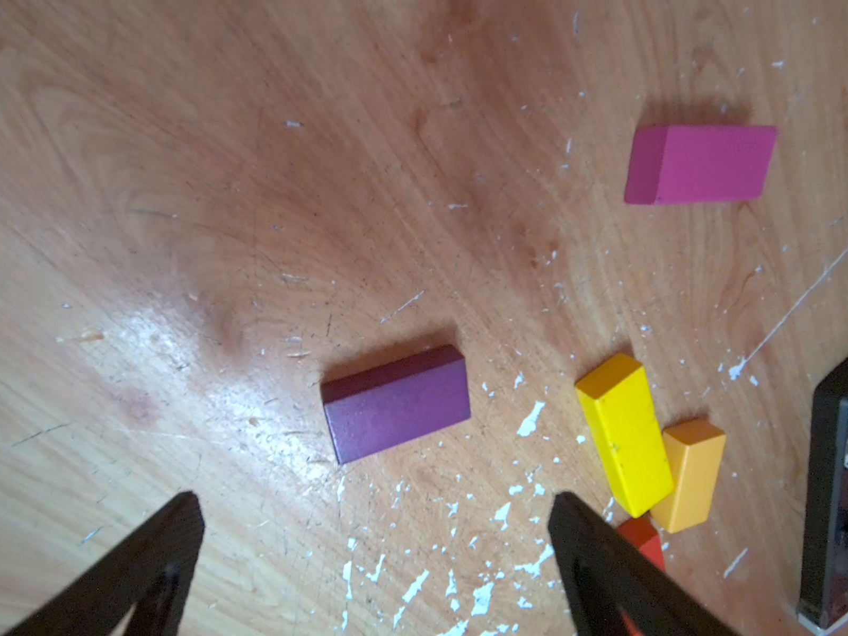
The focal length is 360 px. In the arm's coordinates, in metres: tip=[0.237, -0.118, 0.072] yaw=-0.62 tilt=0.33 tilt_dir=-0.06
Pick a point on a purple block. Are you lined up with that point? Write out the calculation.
Purple block: at (398, 404)
Where the gripper would land: (341, 416)
Offset right in the picture: about 0.022 m
Offset up in the picture: about 0.001 m
Picture right, in the arm's axes = (cos(yaw), sin(yaw)) = (cos(-0.62), sin(-0.62)) = (0.814, -0.581)
Picture up, in the arm's axes = (-sin(yaw), cos(yaw)) = (0.581, 0.814)
Move = offset right * picture right + offset up * picture up = 0.022 * (0.814, -0.581) + 0.001 * (0.581, 0.814) = (0.018, -0.012) m
Goal = tip + move = (0.237, -0.118) + (0.018, -0.012) = (0.255, -0.130) m
Distance to move = sqrt(0.018^2 + (-0.012)^2) = 0.022 m
Lined up (within 0.02 m)? 0.022 >= 0.02, so no
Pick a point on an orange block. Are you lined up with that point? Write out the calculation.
Orange block: at (690, 477)
Where the gripper would land: (341, 416)
Offset right in the picture: about 0.198 m
Offset up in the picture: about -0.069 m
Picture right, in the arm's axes = (cos(yaw), sin(yaw)) = (cos(-0.62), sin(-0.62)) = (0.814, -0.581)
Picture up, in the arm's axes = (-sin(yaw), cos(yaw)) = (0.581, 0.814)
Move = offset right * picture right + offset up * picture up = 0.198 * (0.814, -0.581) + (-0.069) * (0.581, 0.814) = (0.121, -0.171) m
Goal = tip + move = (0.237, -0.118) + (0.121, -0.171) = (0.358, -0.289) m
Distance to move = sqrt(0.121^2 + (-0.171)^2) = 0.209 m
Lined up (within 0.02 m)? 0.209 >= 0.02, so no
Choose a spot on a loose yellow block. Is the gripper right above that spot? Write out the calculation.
Loose yellow block: at (624, 434)
Where the gripper would land: (341, 416)
Offset right in the picture: about 0.141 m
Offset up in the picture: about -0.033 m
Picture right, in the arm's axes = (cos(yaw), sin(yaw)) = (cos(-0.62), sin(-0.62)) = (0.814, -0.581)
Picture up, in the arm's axes = (-sin(yaw), cos(yaw)) = (0.581, 0.814)
Move = offset right * picture right + offset up * picture up = 0.141 * (0.814, -0.581) + (-0.033) * (0.581, 0.814) = (0.096, -0.109) m
Goal = tip + move = (0.237, -0.118) + (0.096, -0.109) = (0.333, -0.227) m
Distance to move = sqrt(0.096^2 + (-0.109)^2) = 0.145 m
Lined up (within 0.02 m)? 0.145 >= 0.02, so no
